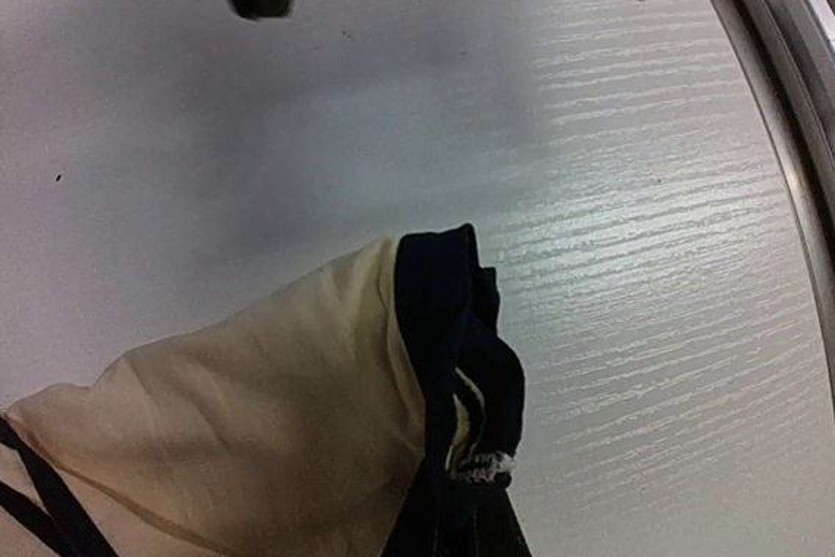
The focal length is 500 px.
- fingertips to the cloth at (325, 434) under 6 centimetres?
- Yes
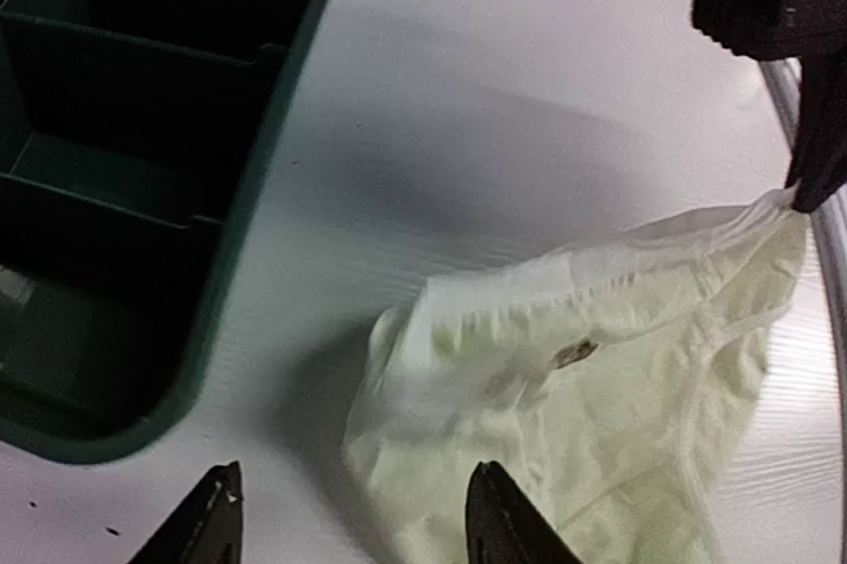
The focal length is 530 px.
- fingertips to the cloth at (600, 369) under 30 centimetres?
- Yes
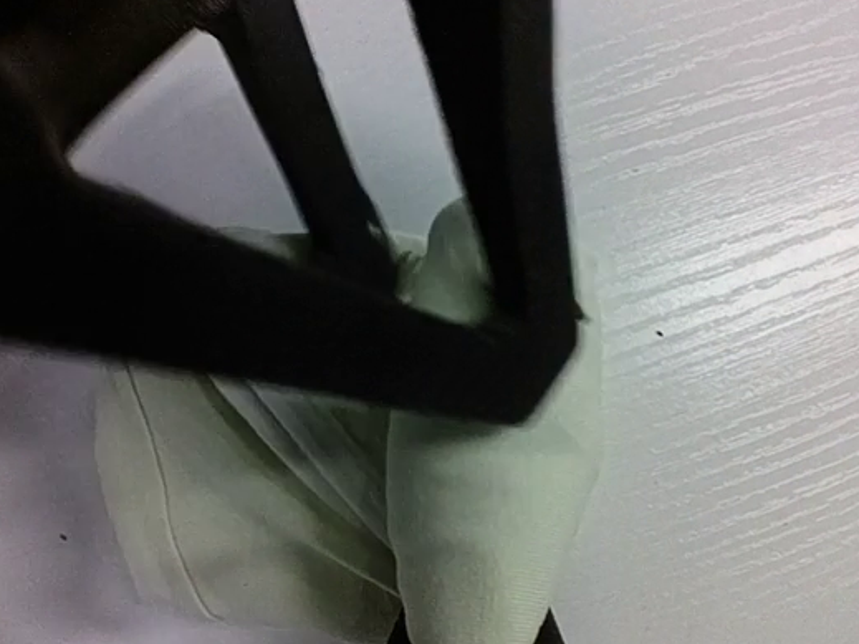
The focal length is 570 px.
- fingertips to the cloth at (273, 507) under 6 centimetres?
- Yes
